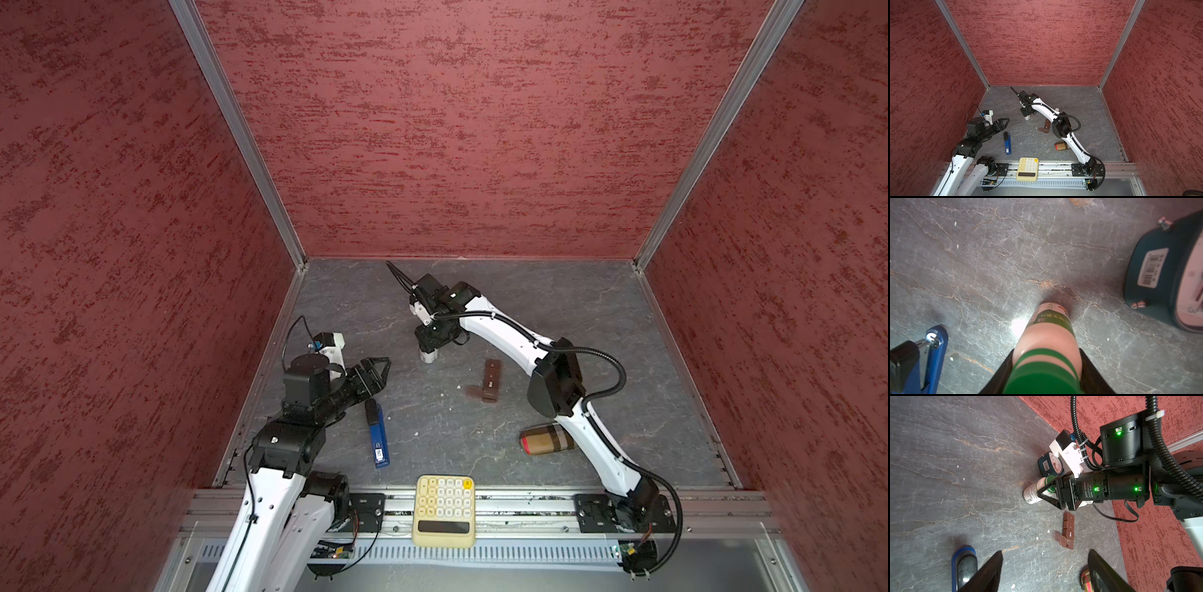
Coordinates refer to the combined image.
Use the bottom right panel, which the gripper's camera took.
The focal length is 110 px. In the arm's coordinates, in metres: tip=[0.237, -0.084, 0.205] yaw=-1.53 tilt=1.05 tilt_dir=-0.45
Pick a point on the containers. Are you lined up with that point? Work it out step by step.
Containers: at (1068, 530)
Where the gripper would land if lowered straight down: (985, 549)
Gap right in the image ≈ 0.255 m
Gap up in the image ≈ 0.052 m
Image right, in the arm's axes = (cos(yaw), sin(yaw)) = (cos(-1.53), sin(-1.53)) = (0.041, -0.999)
Image up, in the arm's axes = (-sin(yaw), cos(yaw)) = (0.999, 0.041)
Move = gap right × image right + gap up × image up = 0.255 × (0.041, -0.999) + 0.052 × (0.999, 0.041) = (0.062, -0.253) m
Goal = tip + move = (0.237, -0.084) + (0.062, -0.253) = (0.299, -0.337) m
Distance to move = √(0.062² + (-0.253)²) = 0.260 m
Lined up (within 0.02 m)? 0.260 ≥ 0.02, so no
